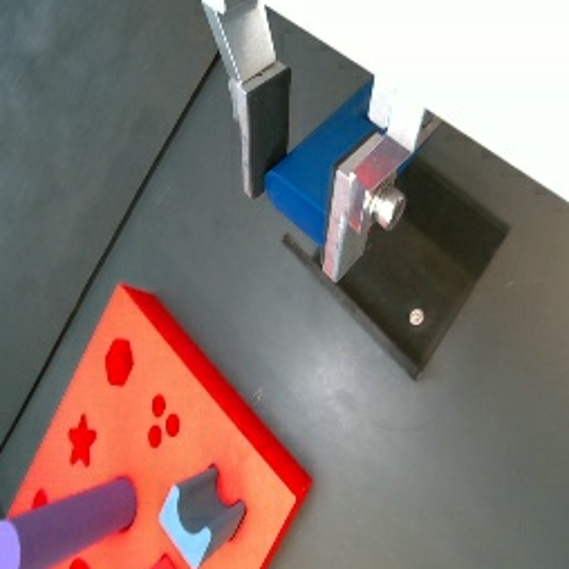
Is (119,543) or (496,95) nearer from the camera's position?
(496,95)

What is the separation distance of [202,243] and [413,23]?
328 millimetres

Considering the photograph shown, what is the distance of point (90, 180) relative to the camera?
38.9cm

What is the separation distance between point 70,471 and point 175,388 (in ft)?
0.442

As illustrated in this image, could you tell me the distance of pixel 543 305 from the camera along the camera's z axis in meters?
0.267

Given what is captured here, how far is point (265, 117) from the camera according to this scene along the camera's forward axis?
0.469ft

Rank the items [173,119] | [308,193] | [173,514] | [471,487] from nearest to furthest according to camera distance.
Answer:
[308,193]
[173,514]
[471,487]
[173,119]

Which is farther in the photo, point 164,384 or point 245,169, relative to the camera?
point 164,384

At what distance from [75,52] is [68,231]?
5.66 inches

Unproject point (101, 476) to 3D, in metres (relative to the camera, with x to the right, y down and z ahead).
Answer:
(-0.170, 0.134, 0.321)

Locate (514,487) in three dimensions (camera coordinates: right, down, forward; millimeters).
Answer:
(169, 112, 258)

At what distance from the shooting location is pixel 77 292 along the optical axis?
0.415 m

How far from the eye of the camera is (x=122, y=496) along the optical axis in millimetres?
293

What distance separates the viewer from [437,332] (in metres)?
0.282

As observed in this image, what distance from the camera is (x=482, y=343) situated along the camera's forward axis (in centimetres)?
27.7

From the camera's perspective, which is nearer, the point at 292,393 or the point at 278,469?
the point at 278,469

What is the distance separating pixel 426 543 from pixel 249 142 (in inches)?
10.39

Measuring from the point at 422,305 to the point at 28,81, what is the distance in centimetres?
41.3

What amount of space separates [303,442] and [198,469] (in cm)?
9.2

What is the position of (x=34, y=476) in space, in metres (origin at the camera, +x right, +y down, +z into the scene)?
(-0.255, 0.147, 0.349)

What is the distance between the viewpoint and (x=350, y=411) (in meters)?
0.304

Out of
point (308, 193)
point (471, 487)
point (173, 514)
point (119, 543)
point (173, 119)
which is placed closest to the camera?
point (308, 193)

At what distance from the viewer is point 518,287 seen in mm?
274
